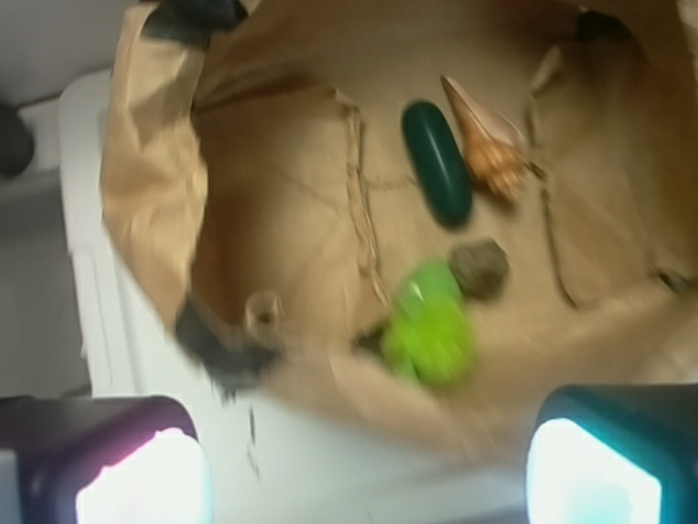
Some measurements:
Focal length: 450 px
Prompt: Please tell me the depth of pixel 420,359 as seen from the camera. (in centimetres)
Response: Somewhere near 19.9 centimetres.

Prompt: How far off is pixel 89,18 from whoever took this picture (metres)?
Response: About 0.227 metres from the camera.

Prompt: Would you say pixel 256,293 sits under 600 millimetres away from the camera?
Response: Yes.

